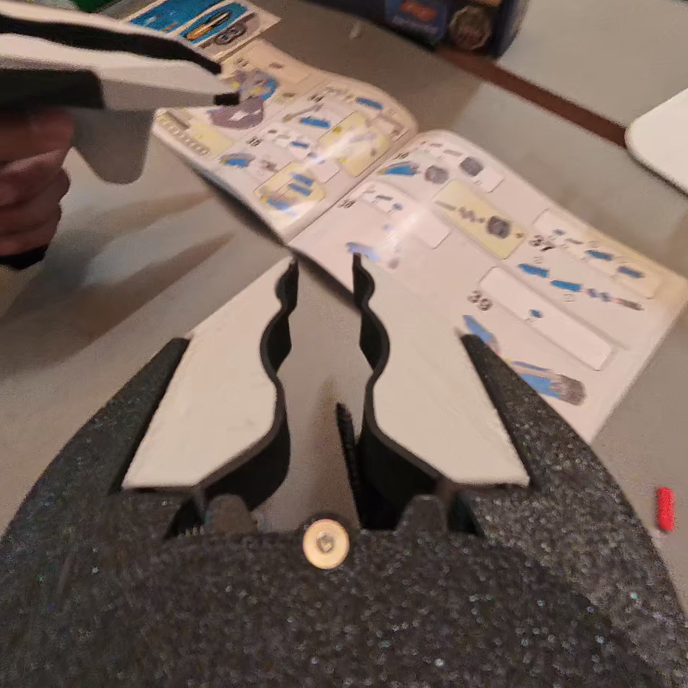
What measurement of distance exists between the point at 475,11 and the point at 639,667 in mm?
353

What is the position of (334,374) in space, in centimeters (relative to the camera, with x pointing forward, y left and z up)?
(20.4, 0.6, -1.4)

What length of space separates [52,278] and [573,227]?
12.66 inches

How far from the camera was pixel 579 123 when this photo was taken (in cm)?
25.4

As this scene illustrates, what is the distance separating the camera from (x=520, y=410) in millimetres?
79

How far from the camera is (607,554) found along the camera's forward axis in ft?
0.195

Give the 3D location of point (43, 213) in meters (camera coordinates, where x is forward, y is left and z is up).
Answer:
(0.188, 0.160, 0.069)

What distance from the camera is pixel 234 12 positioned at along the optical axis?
0.325 m

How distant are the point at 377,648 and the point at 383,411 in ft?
0.122

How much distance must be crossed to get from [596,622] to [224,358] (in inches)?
2.92

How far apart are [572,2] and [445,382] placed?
408 mm

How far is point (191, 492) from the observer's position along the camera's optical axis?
0.065 m

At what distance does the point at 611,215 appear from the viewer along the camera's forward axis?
0.228 meters

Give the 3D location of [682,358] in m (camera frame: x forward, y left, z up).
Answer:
(0.197, -0.165, -0.005)

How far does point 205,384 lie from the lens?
0.082 m

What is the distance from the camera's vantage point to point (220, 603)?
5.0 cm

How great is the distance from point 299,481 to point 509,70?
325 mm

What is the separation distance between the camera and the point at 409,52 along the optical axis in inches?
11.44
